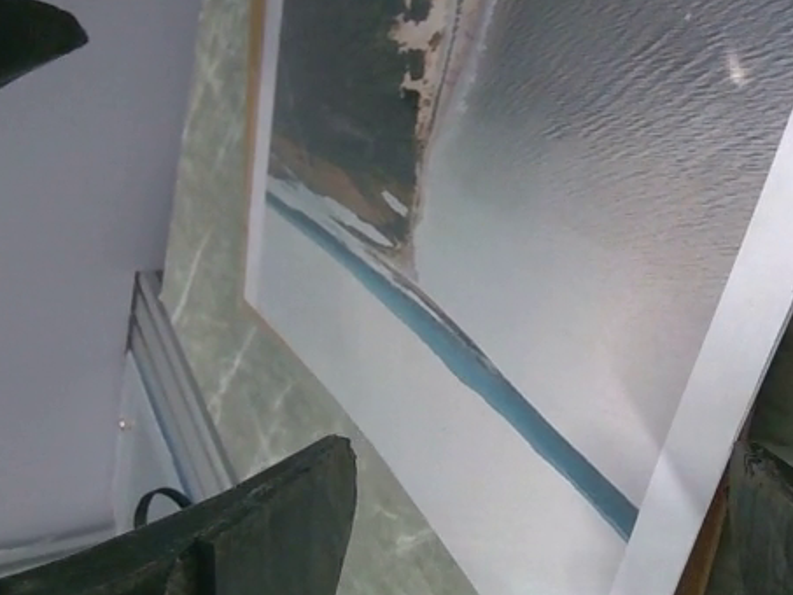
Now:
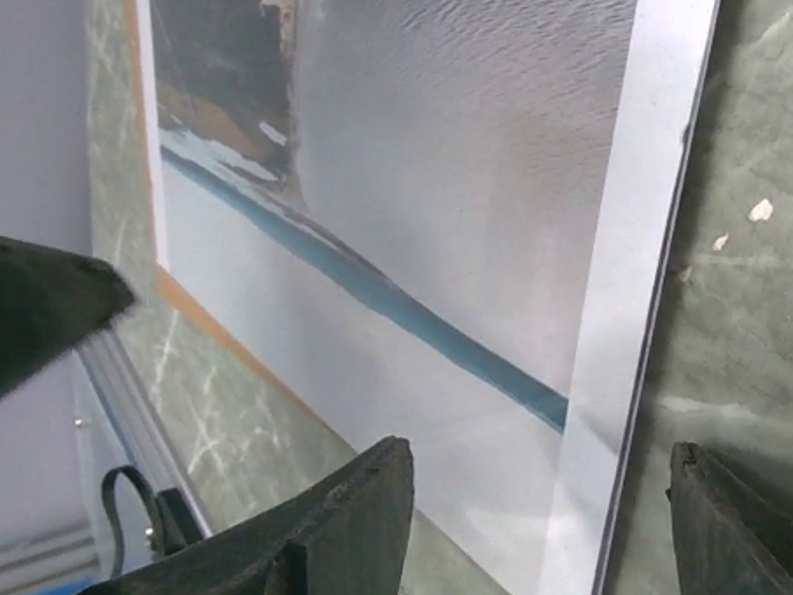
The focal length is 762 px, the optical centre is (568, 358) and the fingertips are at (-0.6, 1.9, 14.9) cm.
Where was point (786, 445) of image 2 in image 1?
out of view
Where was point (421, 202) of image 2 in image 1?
[534, 292]
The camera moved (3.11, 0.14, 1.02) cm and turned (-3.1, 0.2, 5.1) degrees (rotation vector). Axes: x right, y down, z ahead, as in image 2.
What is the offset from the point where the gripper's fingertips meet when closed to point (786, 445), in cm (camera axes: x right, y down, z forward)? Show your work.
Same point in image 1: out of view, so can't triangulate
Depth by eye ≈ 13.5 cm
Right of the camera = (x - centre x) · depth / focal length = (786 - 568) · 13.5 / 762 = 3.9 cm
Down from the camera = (y - centre y) · depth / focal length = (445 - 358) · 13.5 / 762 = 1.5 cm
From the fingertips = (right, down, depth) - fingertips = (3.9, 1.5, 13.5) - (-0.6, 1.9, 14.9) = (4.5, -0.4, -1.4) cm
If I closed now, would that point be between the fingertips? maybe
